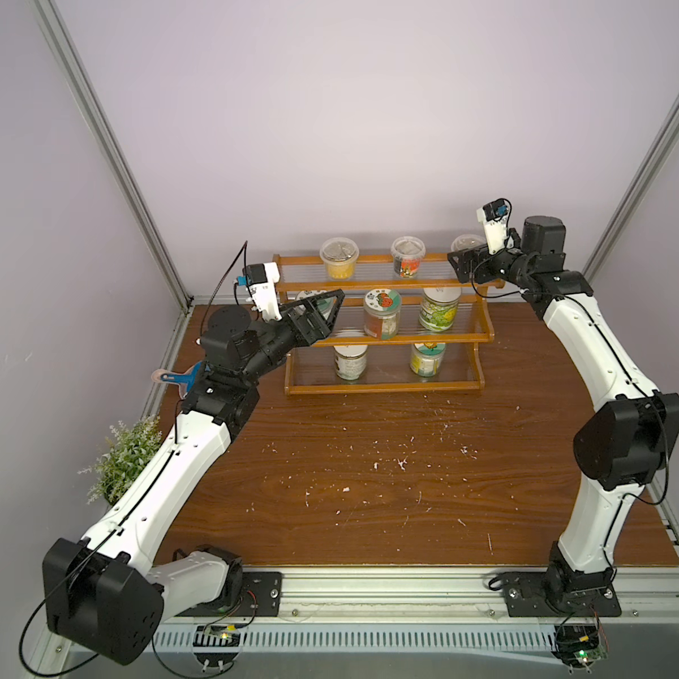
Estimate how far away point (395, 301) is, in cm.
89.4
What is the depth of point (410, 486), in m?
0.877
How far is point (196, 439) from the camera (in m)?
0.500
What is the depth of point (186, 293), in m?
1.266
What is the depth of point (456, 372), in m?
1.226
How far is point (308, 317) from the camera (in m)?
0.610
